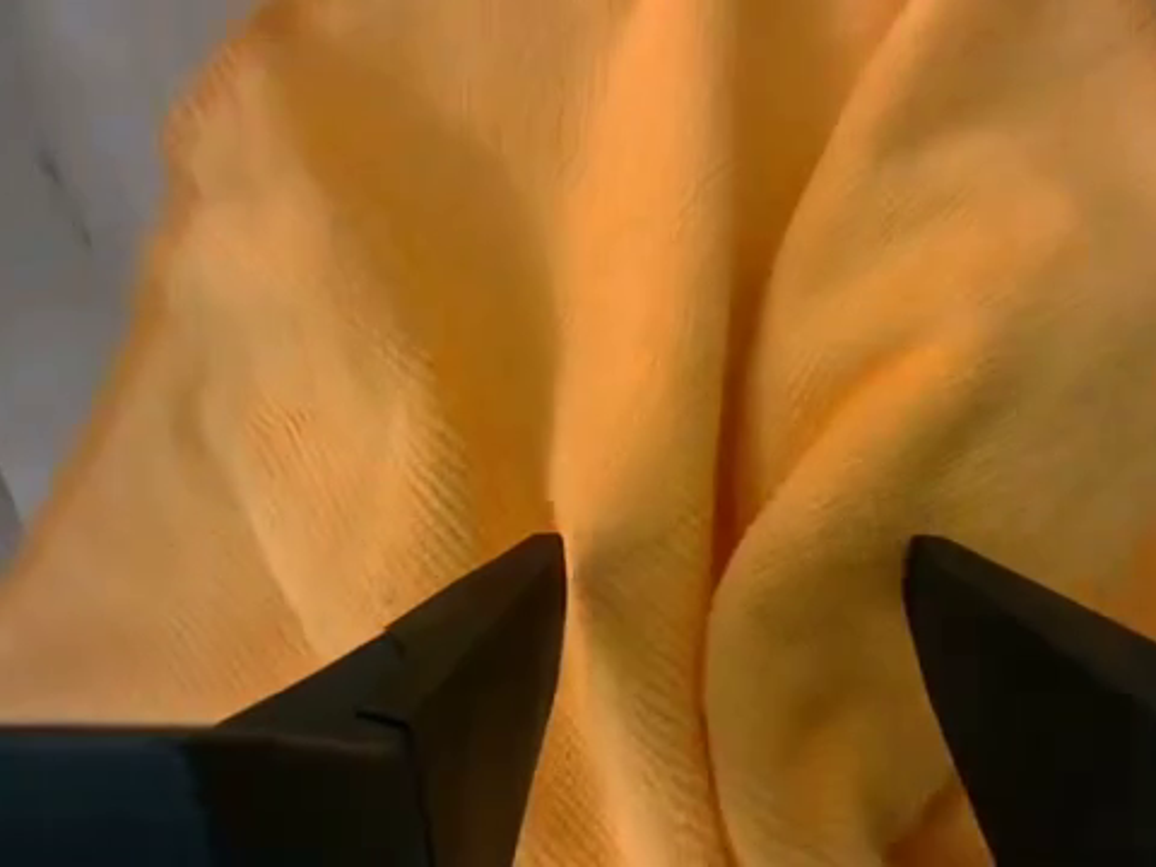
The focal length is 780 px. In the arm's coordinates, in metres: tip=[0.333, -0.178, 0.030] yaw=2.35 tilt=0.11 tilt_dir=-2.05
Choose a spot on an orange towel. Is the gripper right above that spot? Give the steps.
Orange towel: at (747, 287)
Where the gripper would land: (747, 576)
Error right in the image ≈ 0.000 m
Error up in the image ≈ 0.039 m
Image right, in the arm's axes = (cos(yaw), sin(yaw)) = (cos(2.35), sin(2.35)) = (-0.703, 0.711)
Image up, in the arm's axes = (-sin(yaw), cos(yaw)) = (-0.711, -0.703)
Move = error right * image right + error up * image up = 0.000 * (-0.703, 0.711) + 0.039 * (-0.711, -0.703) = (-0.028, -0.027) m
Target = tip + move = (0.333, -0.178) + (-0.028, -0.027) = (0.305, -0.205) m
Length of the move = sqrt((-0.028)^2 + (-0.027)^2) = 0.039 m
Lined up (within 0.02 m)? 0.039 >= 0.02, so no
